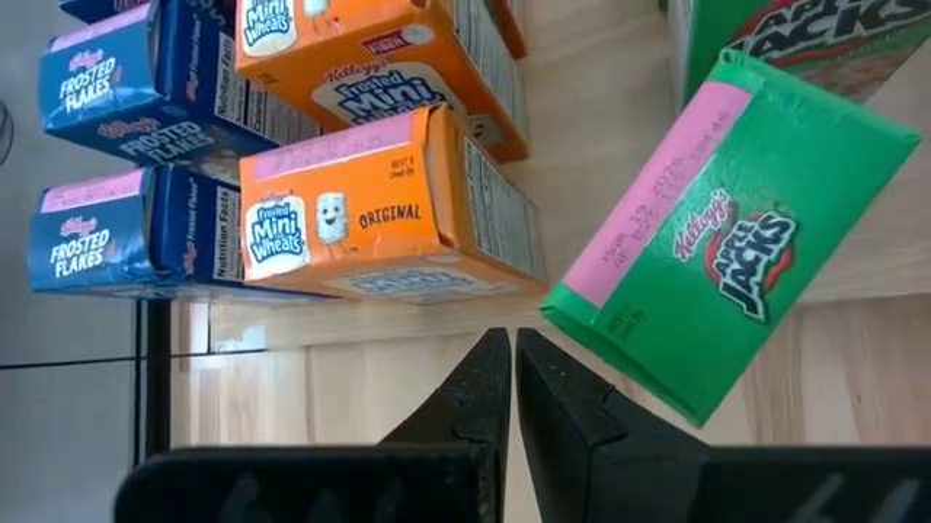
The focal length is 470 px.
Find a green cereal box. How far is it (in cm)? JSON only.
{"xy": [771, 166], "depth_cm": 9.4}
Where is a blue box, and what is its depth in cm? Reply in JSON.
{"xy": [134, 230], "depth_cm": 15.9}
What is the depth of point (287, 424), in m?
0.330
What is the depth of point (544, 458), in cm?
7.8
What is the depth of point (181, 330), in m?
0.378
